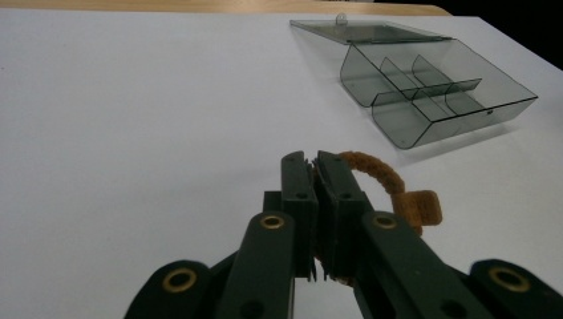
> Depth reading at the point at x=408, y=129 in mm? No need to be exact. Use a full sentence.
The estimated depth of the point at x=408, y=129 from the camera is 257 mm.
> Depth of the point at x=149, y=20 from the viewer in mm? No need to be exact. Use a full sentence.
From the lens, the point at x=149, y=20 is about 324 mm away.
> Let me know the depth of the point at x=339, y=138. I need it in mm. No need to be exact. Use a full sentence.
From the lens, the point at x=339, y=138 is about 265 mm away.
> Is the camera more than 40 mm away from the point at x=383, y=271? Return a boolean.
true
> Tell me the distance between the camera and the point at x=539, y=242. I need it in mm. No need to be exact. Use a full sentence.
Seen from the camera, the point at x=539, y=242 lies at a depth of 236 mm.
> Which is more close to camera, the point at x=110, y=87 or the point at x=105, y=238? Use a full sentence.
Comparing how far the point at x=110, y=87 and the point at x=105, y=238 are from the camera, the nearer is the point at x=105, y=238.
